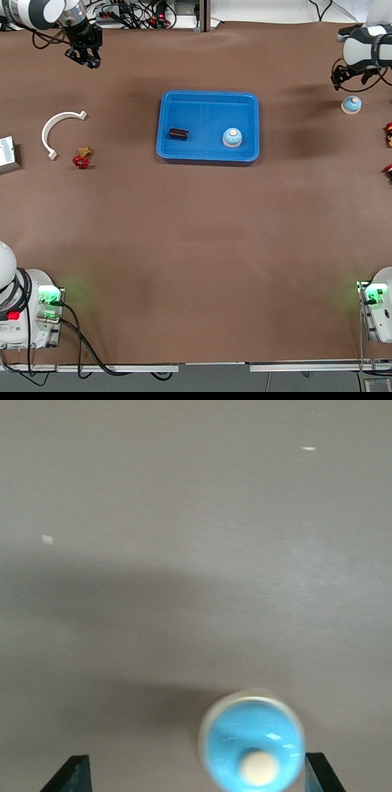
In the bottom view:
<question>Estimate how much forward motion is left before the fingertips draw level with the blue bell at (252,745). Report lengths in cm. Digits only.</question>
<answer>3.7</answer>
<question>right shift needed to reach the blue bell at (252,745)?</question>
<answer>Yep.</answer>
